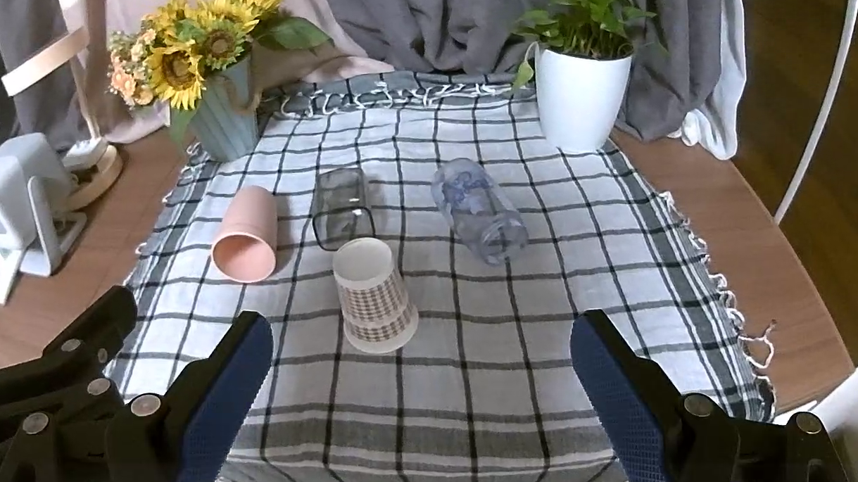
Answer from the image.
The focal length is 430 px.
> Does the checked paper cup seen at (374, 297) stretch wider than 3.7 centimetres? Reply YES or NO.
YES
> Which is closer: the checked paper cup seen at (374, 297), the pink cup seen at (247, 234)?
The checked paper cup
